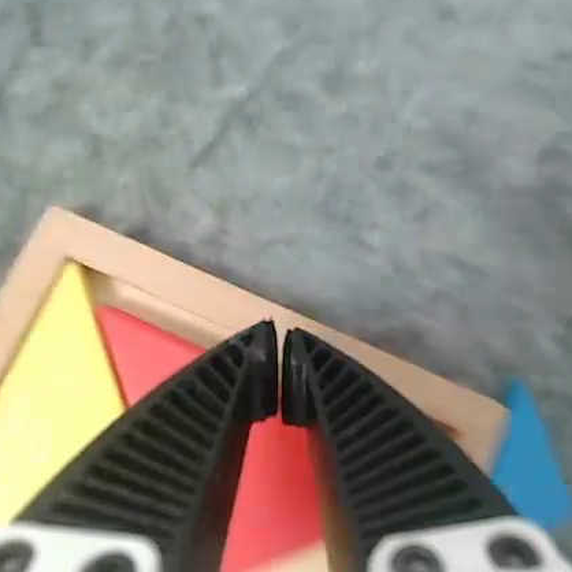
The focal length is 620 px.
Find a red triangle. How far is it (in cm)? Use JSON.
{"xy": [277, 511], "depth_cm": 14.5}
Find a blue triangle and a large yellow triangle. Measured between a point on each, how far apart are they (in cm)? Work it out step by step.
Blue triangle: at (528, 476), depth ≈ 15.3 cm
Large yellow triangle: at (58, 400), depth ≈ 14.1 cm
Difference across the image ≈ 11.3 cm
Depth difference = 15.3 - 14.1 = 1.2 cm
Distance = √(difference across the image² + depth difference²) = √(11.3² + 1.2²) = 11.4 cm
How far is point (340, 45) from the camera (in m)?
0.17
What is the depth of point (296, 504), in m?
0.15
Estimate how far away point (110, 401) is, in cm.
14.2
